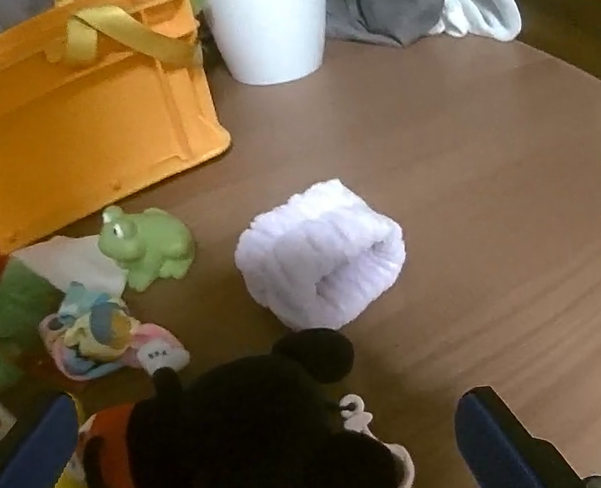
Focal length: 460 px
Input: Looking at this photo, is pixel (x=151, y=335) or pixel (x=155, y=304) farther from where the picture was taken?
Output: pixel (x=155, y=304)
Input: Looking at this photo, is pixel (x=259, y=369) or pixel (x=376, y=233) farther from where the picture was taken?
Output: pixel (x=376, y=233)
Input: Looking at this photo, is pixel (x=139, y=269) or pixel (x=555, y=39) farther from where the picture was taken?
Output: pixel (x=555, y=39)
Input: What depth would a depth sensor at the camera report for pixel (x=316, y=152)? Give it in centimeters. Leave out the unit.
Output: 35.6
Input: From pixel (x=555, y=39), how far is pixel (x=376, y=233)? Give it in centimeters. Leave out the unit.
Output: 41.5
